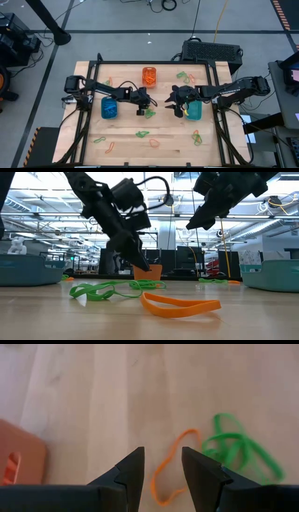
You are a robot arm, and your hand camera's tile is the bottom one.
For the jaws to point directly at the orange basket seen at (21, 456), the camera frame direction is down.
Along the tool axis, the orange basket seen at (21, 456) sits beyond the tool tip by 1.9 cm.
Taken left-right from the claw, the orange basket seen at (21, 456) is located 12.4 cm to the left.
